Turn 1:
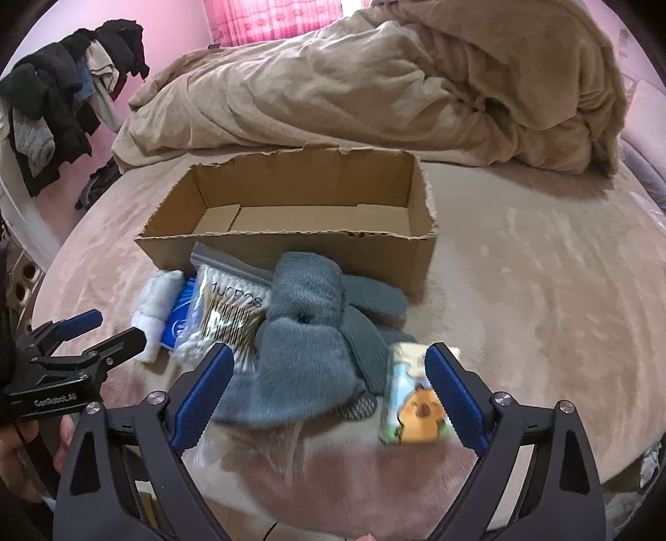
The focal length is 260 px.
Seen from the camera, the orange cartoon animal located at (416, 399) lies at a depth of 0.134 meters.
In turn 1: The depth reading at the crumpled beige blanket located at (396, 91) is 0.280 meters.
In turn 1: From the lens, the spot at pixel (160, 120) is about 0.418 meters away.
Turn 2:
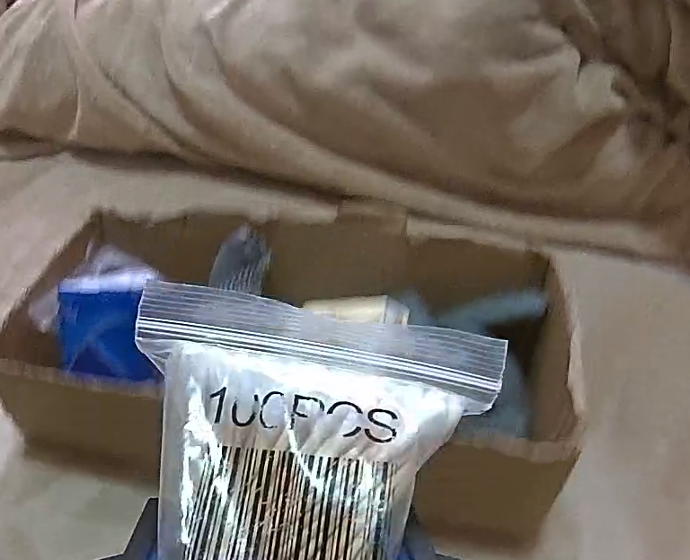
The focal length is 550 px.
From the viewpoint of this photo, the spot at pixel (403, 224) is 0.274 meters away.
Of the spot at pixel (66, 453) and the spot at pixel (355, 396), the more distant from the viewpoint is the spot at pixel (66, 453).
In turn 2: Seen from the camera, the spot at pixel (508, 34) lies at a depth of 0.343 meters.
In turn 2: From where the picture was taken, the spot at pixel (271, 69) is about 0.406 meters away.
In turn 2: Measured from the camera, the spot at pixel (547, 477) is 0.177 meters away.
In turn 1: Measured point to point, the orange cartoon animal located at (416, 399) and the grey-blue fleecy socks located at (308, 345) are 0.074 meters apart.
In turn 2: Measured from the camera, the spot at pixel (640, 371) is 0.294 meters away.
